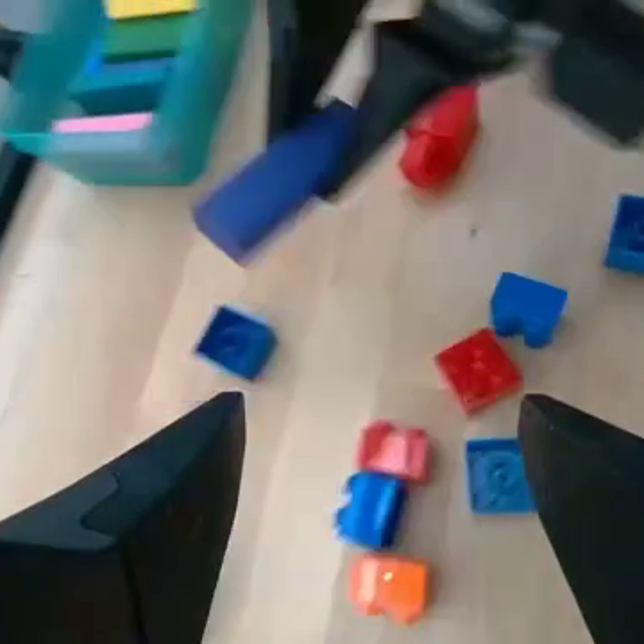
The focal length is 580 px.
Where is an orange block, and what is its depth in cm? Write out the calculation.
Location: (389, 578)
Opposite edges: (351, 582), (425, 594)
Size in pixels = √((425 − 351)² + (594 − 582)²) = 75 px
True size ≈ 3.2 cm
Depth = focal length × true size ÷ size in pixels = 580 × 3.2 ÷ 75 = 24.7 cm
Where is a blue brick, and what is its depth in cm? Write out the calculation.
Location: (238, 340)
Opposite edges: (208, 328), (267, 357)
Size in pixels = √((267 − 208)² + (357 − 328)²) = 66 px
True size ≈ 3.7 cm
Depth = focal length × true size ÷ size in pixels = 580 × 3.7 ÷ 66 = 32.5 cm
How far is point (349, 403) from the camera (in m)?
0.31
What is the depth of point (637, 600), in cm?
7.3
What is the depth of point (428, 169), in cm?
32.4
